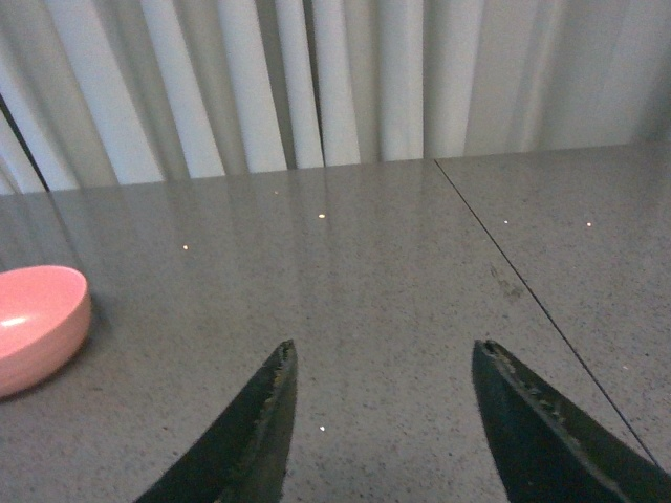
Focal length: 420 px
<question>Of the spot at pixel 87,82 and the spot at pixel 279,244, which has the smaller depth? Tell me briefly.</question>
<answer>The spot at pixel 279,244, by the look of it.</answer>
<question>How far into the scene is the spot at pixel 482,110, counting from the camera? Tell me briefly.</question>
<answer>About 697 mm.</answer>
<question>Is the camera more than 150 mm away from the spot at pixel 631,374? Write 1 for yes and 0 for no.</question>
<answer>1</answer>
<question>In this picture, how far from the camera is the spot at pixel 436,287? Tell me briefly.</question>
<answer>Close to 410 mm.</answer>
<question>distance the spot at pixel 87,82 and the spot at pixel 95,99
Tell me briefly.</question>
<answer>I'd say 25 mm.</answer>
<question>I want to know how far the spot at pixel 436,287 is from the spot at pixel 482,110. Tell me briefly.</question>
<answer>roughly 424 mm</answer>
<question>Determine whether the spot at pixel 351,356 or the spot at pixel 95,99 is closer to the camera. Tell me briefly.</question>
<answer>The spot at pixel 351,356.</answer>
